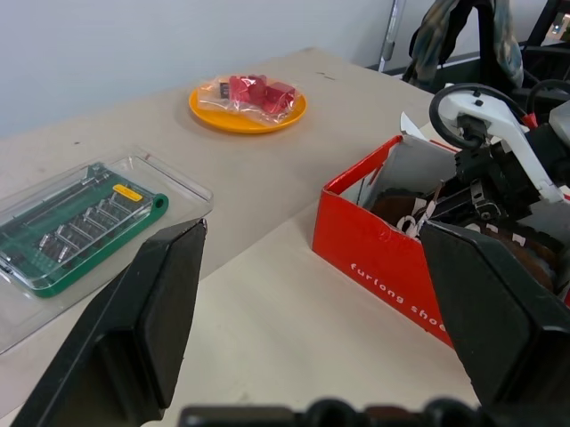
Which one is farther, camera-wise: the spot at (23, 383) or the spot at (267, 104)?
spot at (267, 104)

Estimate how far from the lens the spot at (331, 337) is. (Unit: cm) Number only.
28.6

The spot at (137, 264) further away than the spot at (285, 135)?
No

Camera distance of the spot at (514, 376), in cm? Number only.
6.5

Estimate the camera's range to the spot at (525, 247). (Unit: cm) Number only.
27.8

